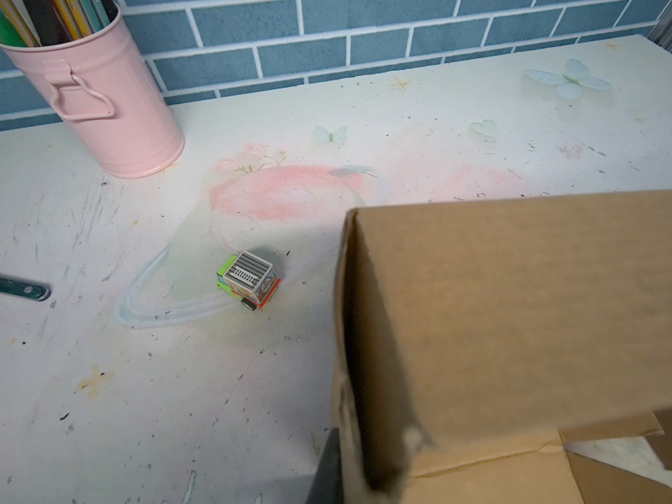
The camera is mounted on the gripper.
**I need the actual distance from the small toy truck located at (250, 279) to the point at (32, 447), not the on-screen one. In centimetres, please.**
17.9 centimetres.

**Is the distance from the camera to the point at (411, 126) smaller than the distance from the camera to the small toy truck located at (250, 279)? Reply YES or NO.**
NO.

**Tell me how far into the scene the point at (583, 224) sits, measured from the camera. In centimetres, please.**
7.2 centimetres.

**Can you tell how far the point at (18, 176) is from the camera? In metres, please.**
0.342 metres.

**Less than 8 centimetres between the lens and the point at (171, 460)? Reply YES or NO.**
NO.

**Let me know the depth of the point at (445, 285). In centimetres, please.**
5.7 centimetres.

